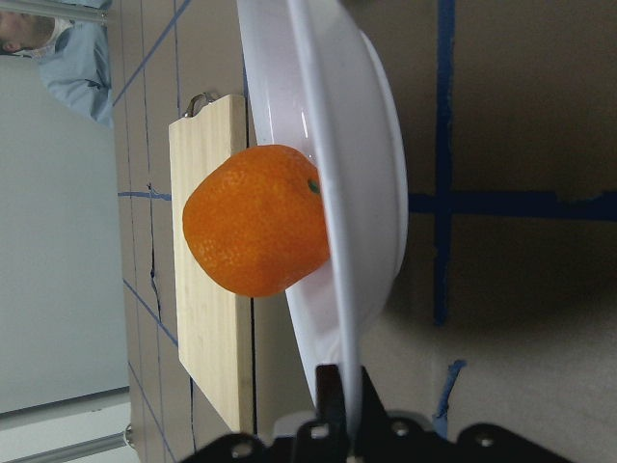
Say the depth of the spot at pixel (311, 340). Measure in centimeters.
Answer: Roughly 19.7 cm.
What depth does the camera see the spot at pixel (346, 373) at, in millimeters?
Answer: 126 mm.
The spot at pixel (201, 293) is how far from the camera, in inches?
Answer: About 20.1 in.
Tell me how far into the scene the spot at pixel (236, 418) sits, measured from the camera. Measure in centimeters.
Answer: 43.4 cm.
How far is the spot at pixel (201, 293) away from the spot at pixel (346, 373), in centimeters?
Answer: Straight line: 41.1 cm.
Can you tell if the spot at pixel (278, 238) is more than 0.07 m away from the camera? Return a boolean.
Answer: true
